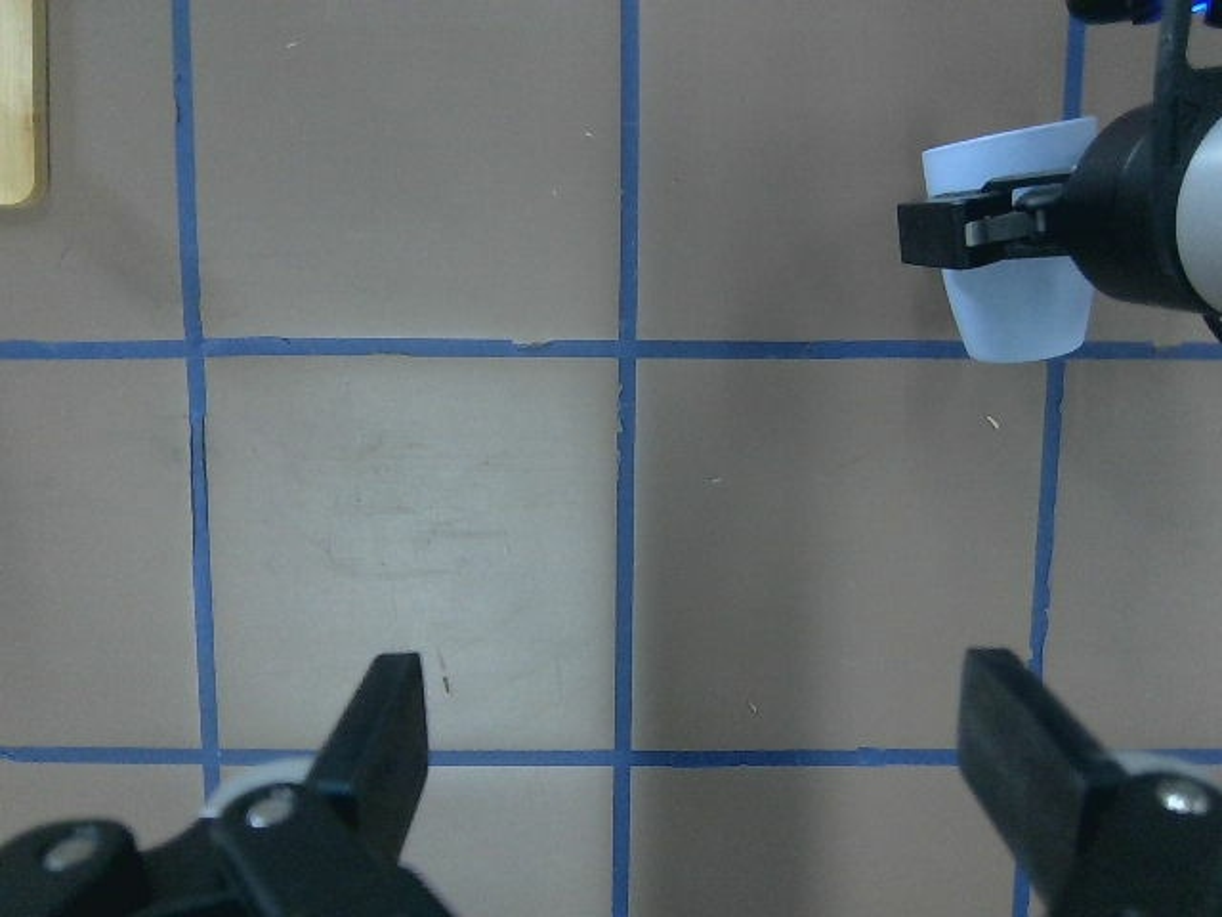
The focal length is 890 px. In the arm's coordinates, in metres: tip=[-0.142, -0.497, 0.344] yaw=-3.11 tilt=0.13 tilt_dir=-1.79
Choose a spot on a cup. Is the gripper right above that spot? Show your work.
Cup: at (1020, 310)
Spot straight below the gripper: (641, 476)
Gap right in the image ≈ 0.175 m
Gap up in the image ≈ 0.084 m
Image right, in the arm's axes = (cos(yaw), sin(yaw)) = (cos(-3.11), sin(-3.11)) = (-1.000, -0.032)
Image up, in the arm's axes = (-sin(yaw), cos(yaw)) = (0.032, -1.000)
Move = gap right · image right + gap up · image up = 0.175 · (-1.000, -0.032) + 0.084 · (0.032, -1.000) = (-0.172, -0.090) m
Target = tip + move = (-0.142, -0.497) + (-0.172, -0.090) = (-0.314, -0.587) m
Length of the move = √((-0.172)² + (-0.090)²) = 0.194 m
Lined up (within 0.02 m)? 0.194 ≥ 0.02, so no
